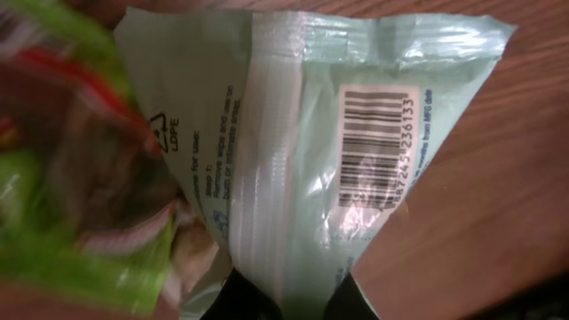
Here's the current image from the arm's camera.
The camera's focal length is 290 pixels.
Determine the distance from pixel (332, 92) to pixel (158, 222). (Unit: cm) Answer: 15.5cm
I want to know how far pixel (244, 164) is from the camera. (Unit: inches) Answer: 2.7in
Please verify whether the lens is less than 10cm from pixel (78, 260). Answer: no
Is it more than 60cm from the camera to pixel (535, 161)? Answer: no
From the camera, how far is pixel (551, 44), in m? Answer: 0.234m
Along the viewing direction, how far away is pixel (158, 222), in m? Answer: 0.182m
